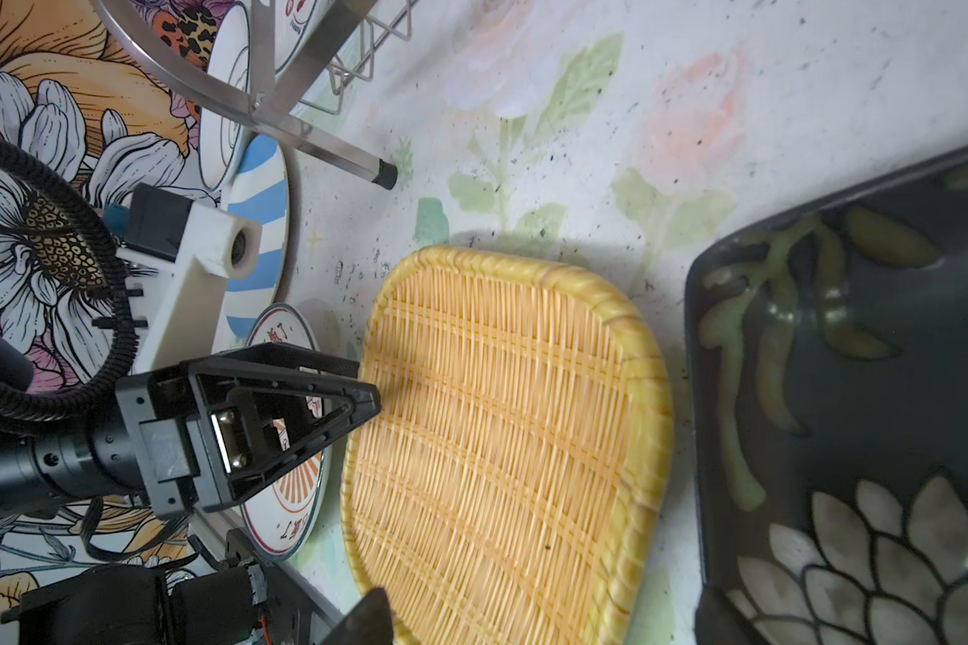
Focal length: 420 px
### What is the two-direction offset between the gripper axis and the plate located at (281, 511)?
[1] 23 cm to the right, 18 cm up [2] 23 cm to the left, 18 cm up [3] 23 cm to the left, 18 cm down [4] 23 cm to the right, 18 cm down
[3]

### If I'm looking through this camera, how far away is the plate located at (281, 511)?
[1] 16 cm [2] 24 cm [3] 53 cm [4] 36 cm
[4]

